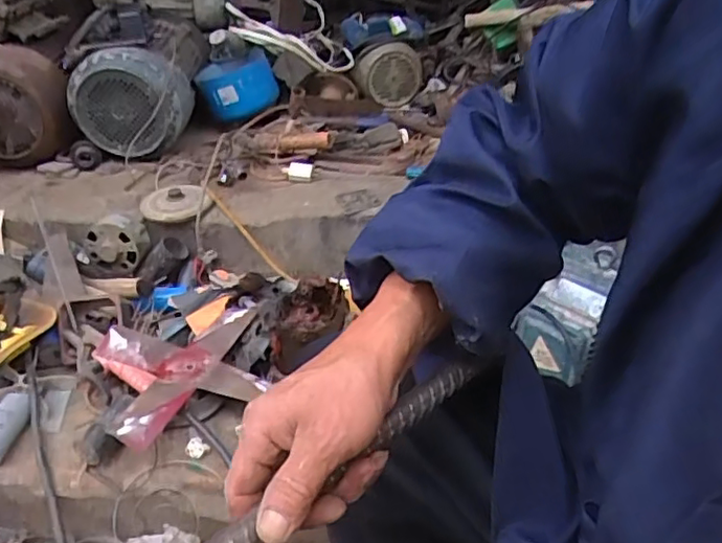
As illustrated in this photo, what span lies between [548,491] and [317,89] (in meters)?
1.400

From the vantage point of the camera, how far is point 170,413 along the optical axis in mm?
970

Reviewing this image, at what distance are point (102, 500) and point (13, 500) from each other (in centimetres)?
14.9

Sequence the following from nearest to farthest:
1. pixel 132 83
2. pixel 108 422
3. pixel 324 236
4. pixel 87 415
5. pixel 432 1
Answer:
pixel 108 422
pixel 87 415
pixel 324 236
pixel 132 83
pixel 432 1

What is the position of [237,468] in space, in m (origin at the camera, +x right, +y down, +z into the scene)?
(-0.072, 0.114, 0.367)

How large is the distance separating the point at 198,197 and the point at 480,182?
3.227ft

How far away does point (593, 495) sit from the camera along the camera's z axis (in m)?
0.483

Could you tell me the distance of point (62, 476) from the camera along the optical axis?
98.0 cm

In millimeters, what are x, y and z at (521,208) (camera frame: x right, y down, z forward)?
(108, -42, 433)

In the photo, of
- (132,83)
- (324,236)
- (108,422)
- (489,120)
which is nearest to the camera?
(489,120)

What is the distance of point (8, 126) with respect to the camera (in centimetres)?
155.7

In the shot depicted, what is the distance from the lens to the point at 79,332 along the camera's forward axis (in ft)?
3.714

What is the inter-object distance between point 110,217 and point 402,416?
1064 millimetres

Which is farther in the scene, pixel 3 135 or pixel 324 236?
pixel 3 135

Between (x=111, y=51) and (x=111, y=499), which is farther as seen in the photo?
(x=111, y=51)

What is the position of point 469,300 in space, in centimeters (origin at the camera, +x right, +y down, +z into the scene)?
(6.8, 1.9, 40.4)

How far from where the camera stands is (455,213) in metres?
0.436

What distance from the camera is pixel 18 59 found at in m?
1.552

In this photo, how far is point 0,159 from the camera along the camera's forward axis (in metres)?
1.596

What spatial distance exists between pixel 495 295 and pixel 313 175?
1.051 m

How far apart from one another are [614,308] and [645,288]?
25 mm

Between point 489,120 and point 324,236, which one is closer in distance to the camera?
point 489,120

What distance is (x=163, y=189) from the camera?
4.668ft
